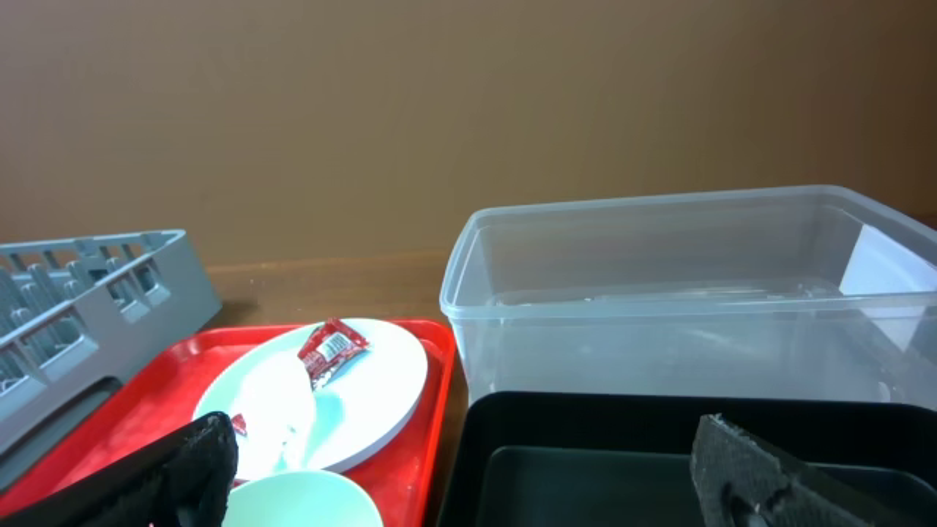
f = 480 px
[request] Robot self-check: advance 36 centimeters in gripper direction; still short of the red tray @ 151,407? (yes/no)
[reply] No
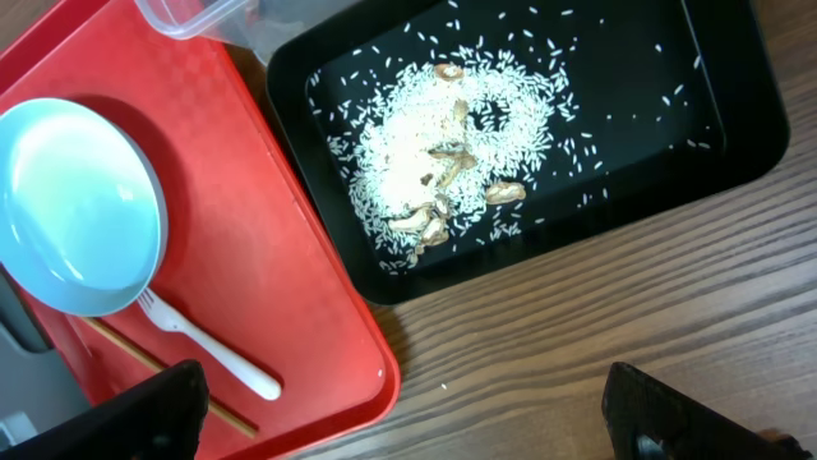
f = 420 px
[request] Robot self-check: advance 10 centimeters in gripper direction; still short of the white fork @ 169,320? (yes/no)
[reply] Yes
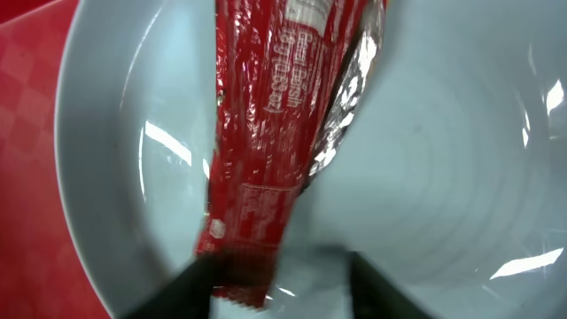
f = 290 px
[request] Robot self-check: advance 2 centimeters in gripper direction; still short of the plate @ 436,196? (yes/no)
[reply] No
